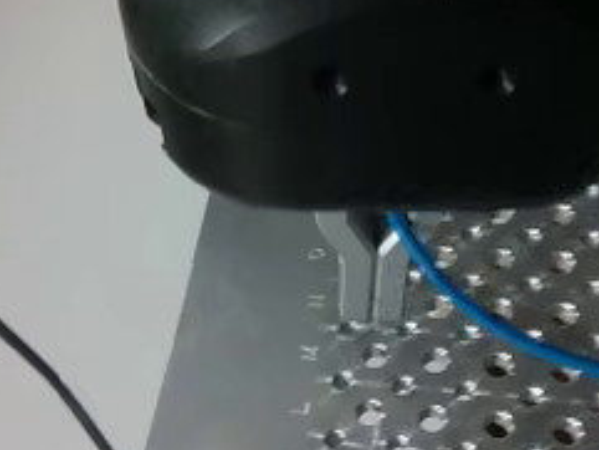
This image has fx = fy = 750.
> How far off is the point at (63, 118) from whoever took this picture? Tell me briefly.
34.4 cm, roughly.
> Give me the depth of the point at (217, 433). Tell me briefly.
24.4 cm or so.
> How far away from the viewer does the point at (364, 426) sit? Answer in a sentence.
I'd say 23.7 cm.
> If you stretched a string from the point at (461, 354) straight to the point at (217, 433), how long would it be? Tell me briefly.
Approximately 8.4 cm.
> Need depth of the point at (140, 299) from the camera. Answer in a sentence.
That's 28.4 cm.
> Along the camera's optical axis, how much farther is the point at (192, 244) than the point at (523, 359)? Tell me briefly.
5.2 cm, approximately.
> Say whether the point at (461, 354) is located less than 10 cm from the camera that shot this.
no
